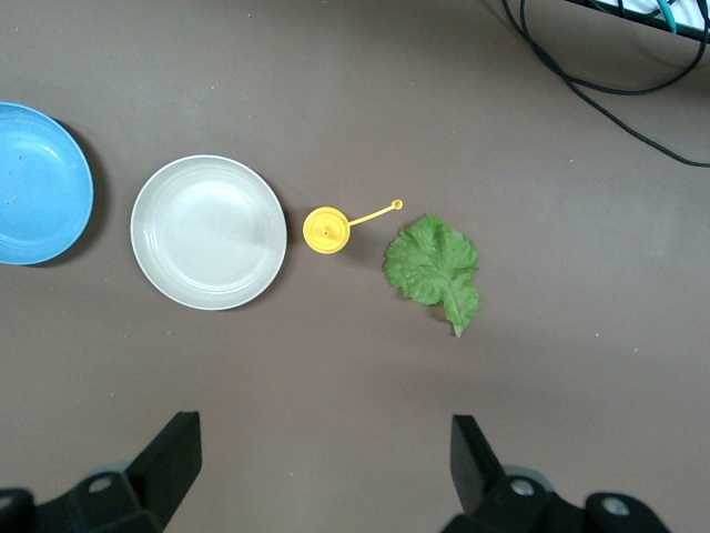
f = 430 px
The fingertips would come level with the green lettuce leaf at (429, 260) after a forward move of 41.8 cm.
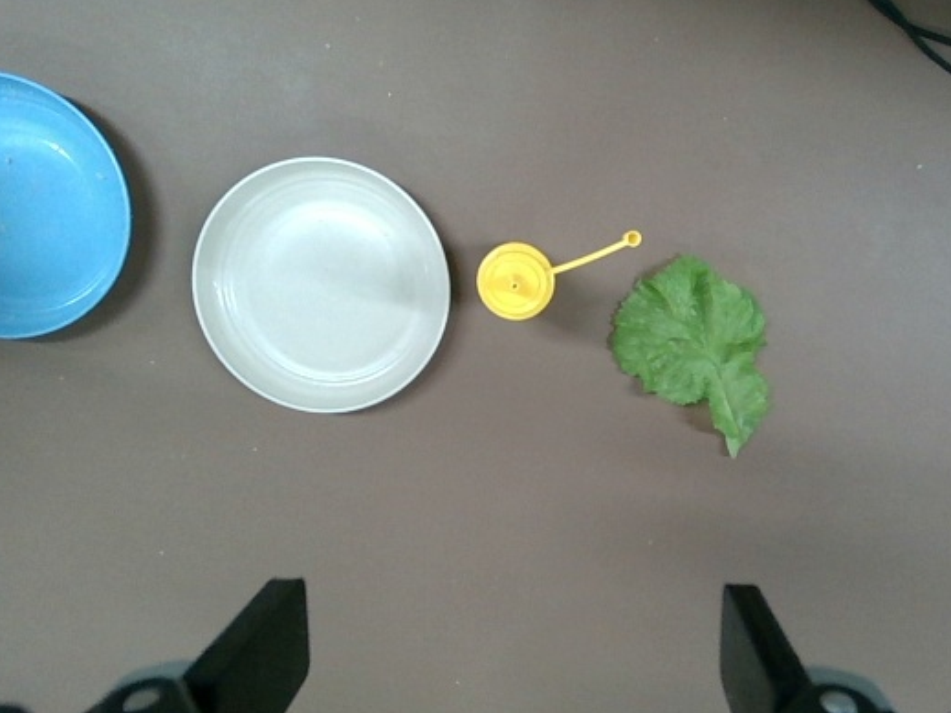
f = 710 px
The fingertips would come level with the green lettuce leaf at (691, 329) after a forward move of 41.8 cm.
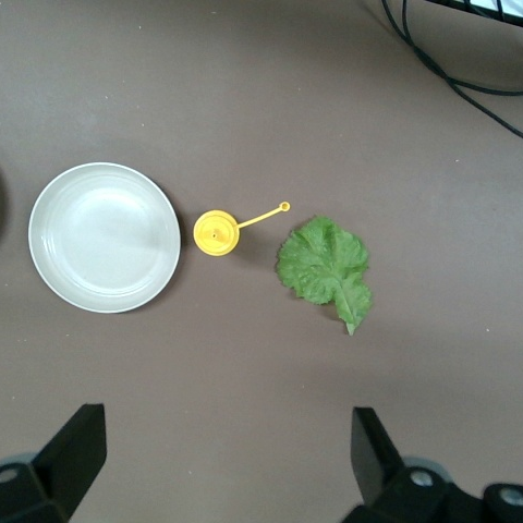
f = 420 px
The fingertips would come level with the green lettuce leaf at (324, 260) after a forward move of 42.0 cm.
